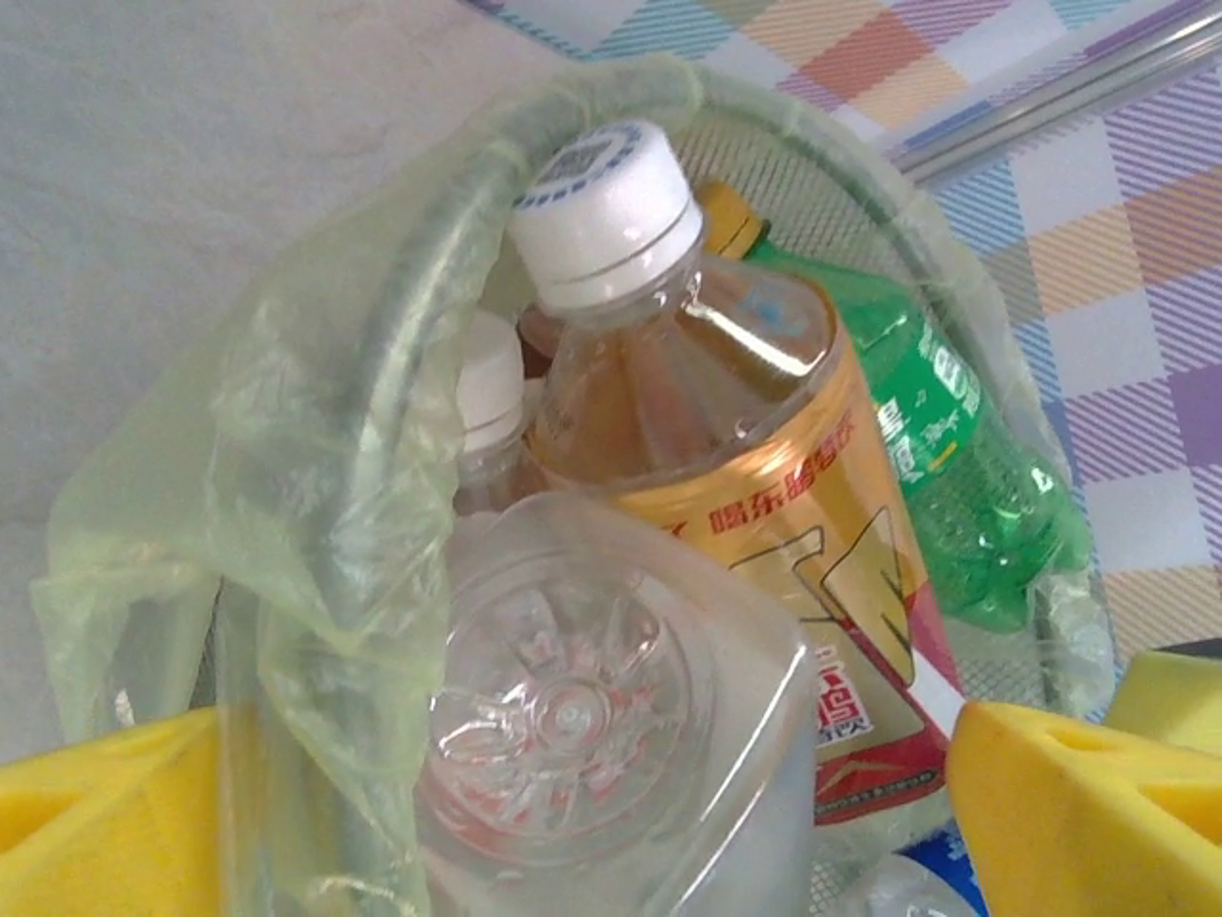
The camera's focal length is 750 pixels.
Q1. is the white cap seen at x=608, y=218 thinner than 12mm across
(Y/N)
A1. N

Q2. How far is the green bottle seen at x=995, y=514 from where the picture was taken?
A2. about 214mm

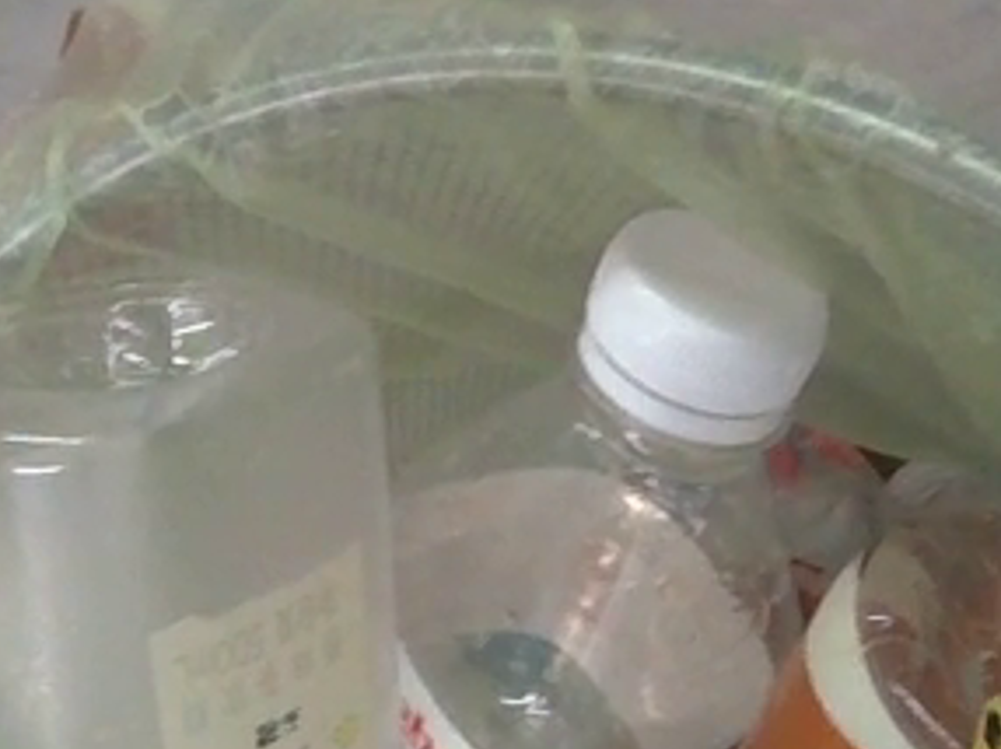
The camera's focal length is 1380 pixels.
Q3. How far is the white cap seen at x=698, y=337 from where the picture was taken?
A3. about 177mm

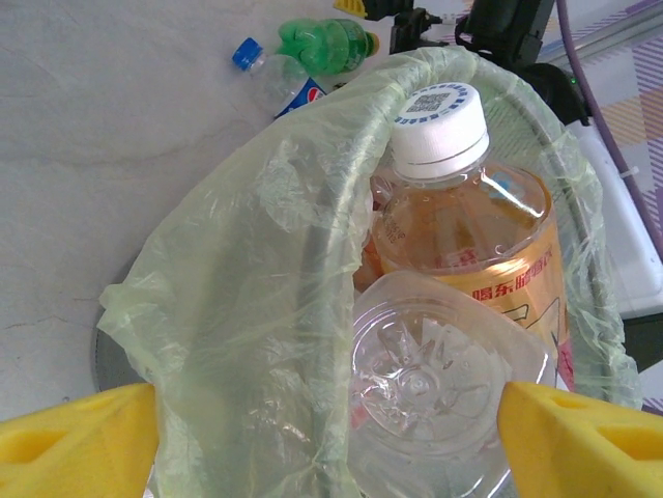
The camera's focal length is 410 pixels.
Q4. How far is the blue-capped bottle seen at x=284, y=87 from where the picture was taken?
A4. about 432mm

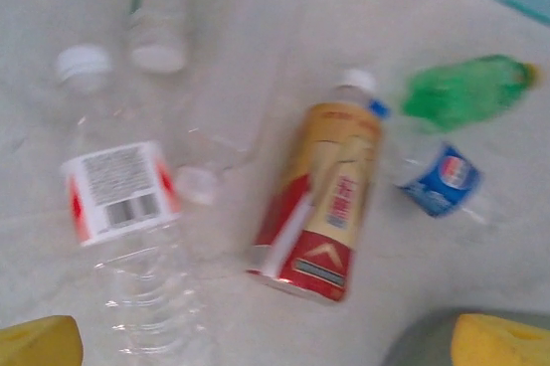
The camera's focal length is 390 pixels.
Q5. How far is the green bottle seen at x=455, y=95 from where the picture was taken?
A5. about 339mm

